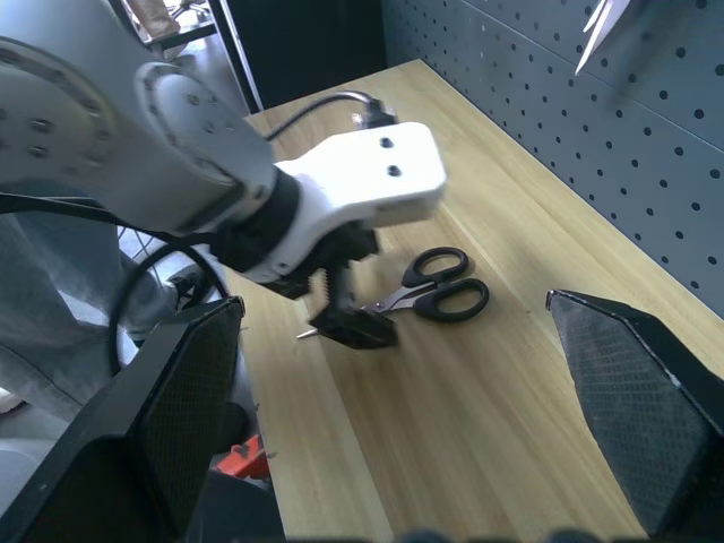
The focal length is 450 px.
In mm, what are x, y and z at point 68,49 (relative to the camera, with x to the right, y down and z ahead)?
(-90, -69, 138)

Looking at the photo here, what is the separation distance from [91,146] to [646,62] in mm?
309

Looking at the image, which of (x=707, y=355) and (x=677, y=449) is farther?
(x=707, y=355)

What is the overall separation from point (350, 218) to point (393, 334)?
0.11 metres

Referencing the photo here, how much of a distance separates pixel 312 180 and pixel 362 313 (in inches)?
3.63

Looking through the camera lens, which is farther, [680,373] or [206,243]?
[206,243]

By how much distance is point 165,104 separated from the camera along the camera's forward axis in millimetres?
167

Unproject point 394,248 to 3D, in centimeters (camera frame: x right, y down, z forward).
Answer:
(3.1, -1.8, 37.1)

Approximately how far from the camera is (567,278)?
32.4 centimetres

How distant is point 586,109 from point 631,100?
0.160 feet

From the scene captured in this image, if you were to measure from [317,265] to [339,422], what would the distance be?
110mm

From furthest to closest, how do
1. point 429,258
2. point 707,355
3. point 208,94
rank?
point 429,258, point 707,355, point 208,94

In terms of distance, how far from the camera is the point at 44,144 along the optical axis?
149 millimetres

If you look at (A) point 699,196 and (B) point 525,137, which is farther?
(B) point 525,137

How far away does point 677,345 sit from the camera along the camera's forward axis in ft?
0.24

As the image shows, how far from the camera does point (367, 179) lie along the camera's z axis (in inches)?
8.67

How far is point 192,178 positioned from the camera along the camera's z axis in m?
0.18

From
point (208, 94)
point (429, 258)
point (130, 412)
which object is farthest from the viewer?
point (429, 258)

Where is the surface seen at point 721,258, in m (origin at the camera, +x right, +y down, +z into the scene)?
(0.236, -0.007, 0.285)

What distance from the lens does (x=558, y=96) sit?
1.213 feet

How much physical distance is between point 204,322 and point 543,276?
0.29 metres

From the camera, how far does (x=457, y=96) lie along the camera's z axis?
49.9 centimetres

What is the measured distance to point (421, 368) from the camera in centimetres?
30.1
